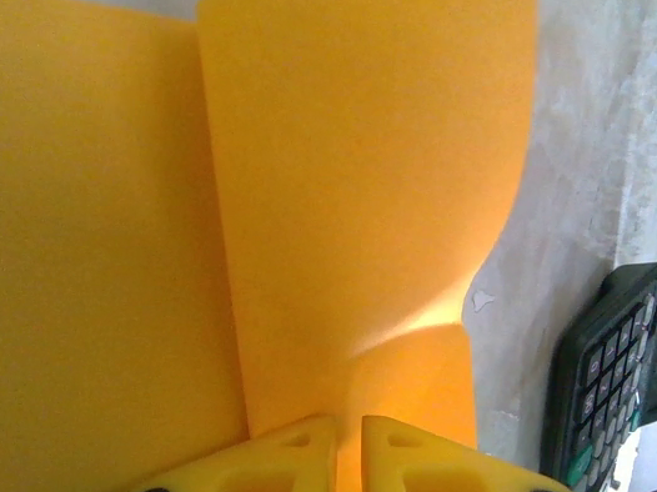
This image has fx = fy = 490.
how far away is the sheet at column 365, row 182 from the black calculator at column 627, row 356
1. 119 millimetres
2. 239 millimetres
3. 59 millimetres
2. 239 millimetres
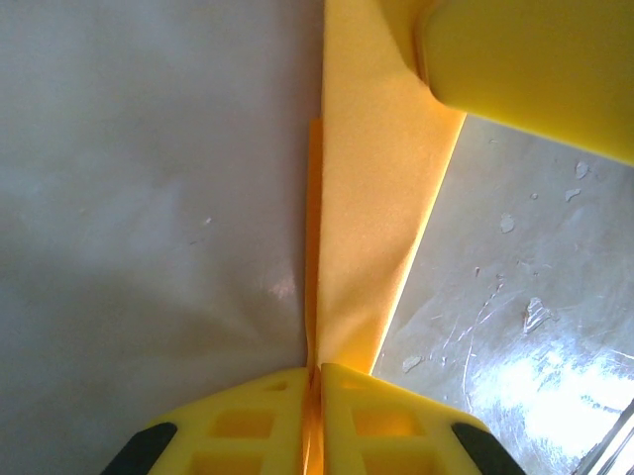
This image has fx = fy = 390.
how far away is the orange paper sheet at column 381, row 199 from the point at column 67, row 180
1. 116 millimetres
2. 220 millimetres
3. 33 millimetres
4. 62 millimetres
4. 62 millimetres
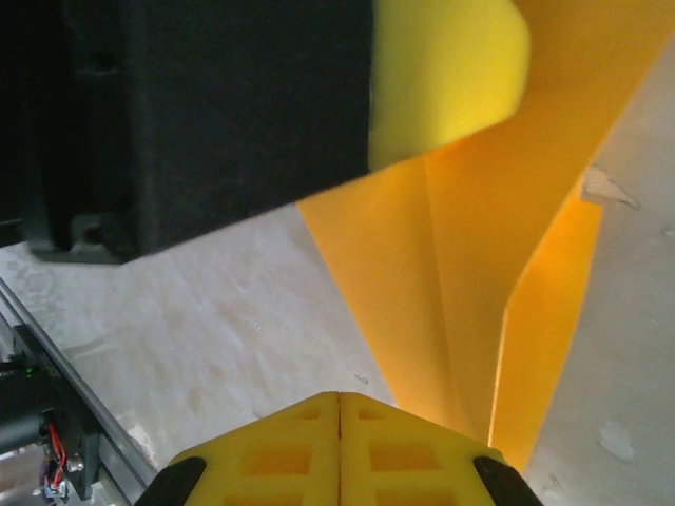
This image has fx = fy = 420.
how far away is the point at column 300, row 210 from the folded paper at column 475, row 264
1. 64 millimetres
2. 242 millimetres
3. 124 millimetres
1. 64 millimetres
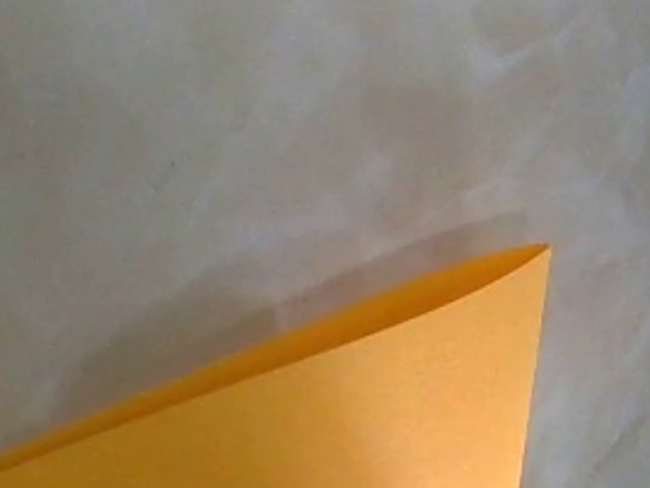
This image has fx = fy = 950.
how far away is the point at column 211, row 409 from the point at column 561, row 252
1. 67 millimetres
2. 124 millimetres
1. 67 millimetres
